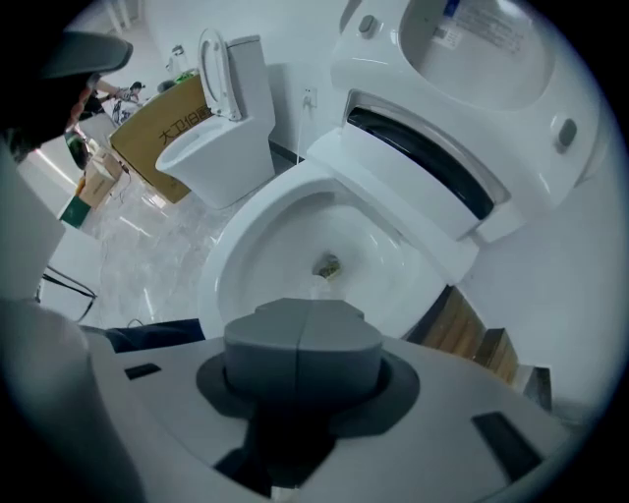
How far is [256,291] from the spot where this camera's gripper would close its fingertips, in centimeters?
25.9

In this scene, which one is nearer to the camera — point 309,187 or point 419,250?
point 419,250

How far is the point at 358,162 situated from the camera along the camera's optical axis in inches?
10.00

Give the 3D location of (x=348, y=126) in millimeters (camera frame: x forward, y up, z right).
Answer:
(229, 247, 72)

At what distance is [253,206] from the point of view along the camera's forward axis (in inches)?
10.94

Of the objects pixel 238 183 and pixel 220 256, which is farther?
pixel 238 183

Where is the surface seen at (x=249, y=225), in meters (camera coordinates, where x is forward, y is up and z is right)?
(0.265, 0.054, -0.116)

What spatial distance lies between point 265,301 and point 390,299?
28.1cm

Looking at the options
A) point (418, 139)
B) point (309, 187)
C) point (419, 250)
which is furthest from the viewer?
point (309, 187)

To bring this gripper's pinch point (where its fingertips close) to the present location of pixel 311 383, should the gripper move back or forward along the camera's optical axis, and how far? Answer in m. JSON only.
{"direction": "back", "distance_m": 0.053}

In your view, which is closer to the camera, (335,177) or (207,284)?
(207,284)

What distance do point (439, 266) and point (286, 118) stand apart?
0.900m

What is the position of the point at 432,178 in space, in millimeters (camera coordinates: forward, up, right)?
(173, 115, 185)

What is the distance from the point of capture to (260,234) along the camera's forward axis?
0.306 meters

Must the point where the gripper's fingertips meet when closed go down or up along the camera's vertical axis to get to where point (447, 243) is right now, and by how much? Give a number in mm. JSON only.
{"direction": "up", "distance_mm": 72}

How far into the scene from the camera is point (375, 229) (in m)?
0.365

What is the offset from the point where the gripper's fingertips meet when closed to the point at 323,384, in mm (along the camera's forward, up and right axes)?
(-53, -5, 13)

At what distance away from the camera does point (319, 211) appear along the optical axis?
1.301ft

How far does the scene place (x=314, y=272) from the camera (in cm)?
48.1

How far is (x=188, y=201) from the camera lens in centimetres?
80.8

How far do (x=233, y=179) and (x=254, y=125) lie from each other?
11.20 inches

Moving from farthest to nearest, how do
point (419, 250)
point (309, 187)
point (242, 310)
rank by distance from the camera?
point (309, 187), point (242, 310), point (419, 250)

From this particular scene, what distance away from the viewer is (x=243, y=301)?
0.950 ft

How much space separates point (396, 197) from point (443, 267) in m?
0.148

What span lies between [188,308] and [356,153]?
0.905 meters

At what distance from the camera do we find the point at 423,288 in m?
0.219

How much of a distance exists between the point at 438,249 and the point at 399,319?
13.7 centimetres
